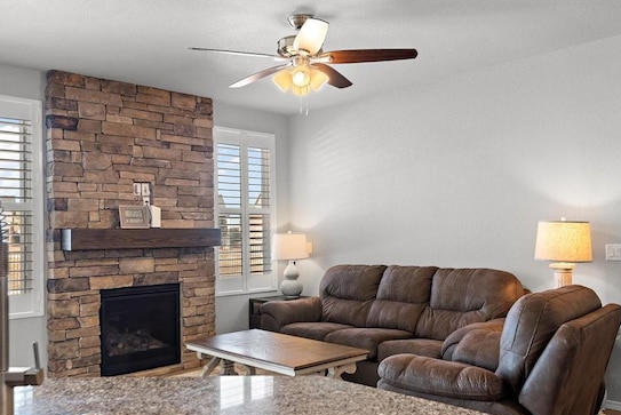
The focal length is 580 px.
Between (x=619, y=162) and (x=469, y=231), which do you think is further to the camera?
(x=469, y=231)

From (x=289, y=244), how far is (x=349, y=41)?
2.35 metres

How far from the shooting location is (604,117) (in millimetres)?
4089

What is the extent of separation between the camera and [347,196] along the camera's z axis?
19.2ft

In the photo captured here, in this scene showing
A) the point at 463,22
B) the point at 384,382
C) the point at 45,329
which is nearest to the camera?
the point at 384,382

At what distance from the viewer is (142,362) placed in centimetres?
504

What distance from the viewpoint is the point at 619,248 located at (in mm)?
3959

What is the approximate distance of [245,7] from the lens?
11.1 feet

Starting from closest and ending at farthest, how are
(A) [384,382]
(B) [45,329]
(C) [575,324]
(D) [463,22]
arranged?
(C) [575,324]
(A) [384,382]
(D) [463,22]
(B) [45,329]

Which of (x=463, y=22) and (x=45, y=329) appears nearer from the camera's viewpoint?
(x=463, y=22)

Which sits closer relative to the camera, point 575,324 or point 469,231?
point 575,324

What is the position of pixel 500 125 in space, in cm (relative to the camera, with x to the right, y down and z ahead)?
(152, -66, 467)

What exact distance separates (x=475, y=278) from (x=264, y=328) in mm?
1828

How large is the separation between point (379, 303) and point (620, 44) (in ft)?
8.69

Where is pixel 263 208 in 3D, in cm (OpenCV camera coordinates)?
(-51, 1, 622)

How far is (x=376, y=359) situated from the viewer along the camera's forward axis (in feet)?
13.8

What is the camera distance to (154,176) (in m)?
5.18

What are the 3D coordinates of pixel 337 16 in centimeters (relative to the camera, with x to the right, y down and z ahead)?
(17, -117, 357)

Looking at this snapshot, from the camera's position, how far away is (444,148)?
503 centimetres

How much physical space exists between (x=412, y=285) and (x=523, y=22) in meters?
2.19

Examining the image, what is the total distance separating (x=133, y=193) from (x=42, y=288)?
42.5 inches

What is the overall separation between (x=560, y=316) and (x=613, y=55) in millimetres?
2275

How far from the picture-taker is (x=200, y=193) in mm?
5555
